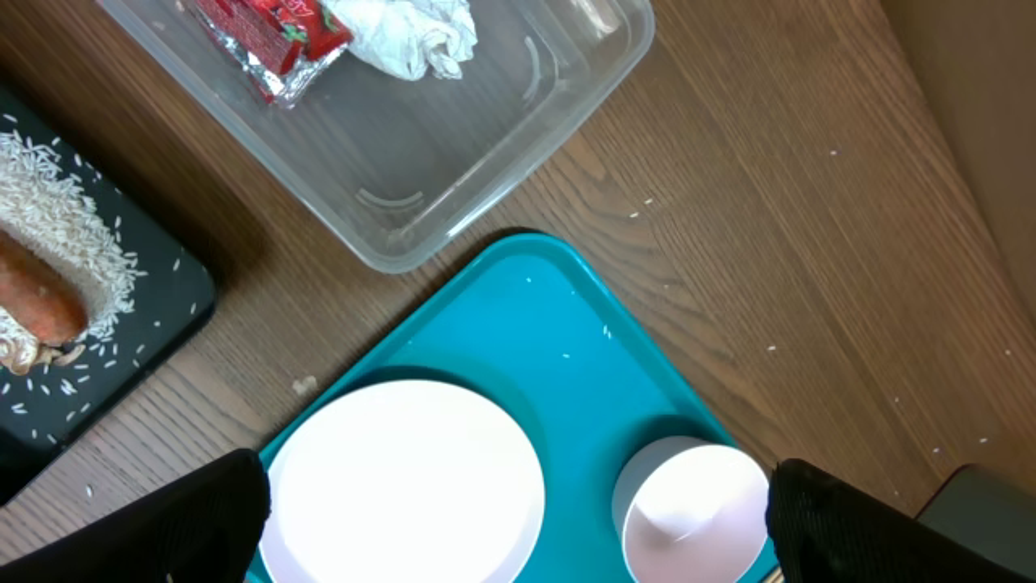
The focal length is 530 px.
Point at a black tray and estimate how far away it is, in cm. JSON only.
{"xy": [174, 292], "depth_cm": 29.8}
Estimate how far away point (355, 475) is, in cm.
34.5
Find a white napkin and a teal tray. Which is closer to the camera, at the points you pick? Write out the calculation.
White napkin: at (415, 33), depth ≈ 27.8 cm
Teal tray: at (523, 332), depth ≈ 36.5 cm
Depths: 27.8 < 36.5
Closer to the camera: white napkin
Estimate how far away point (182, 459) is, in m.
0.326
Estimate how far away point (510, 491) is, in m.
0.370
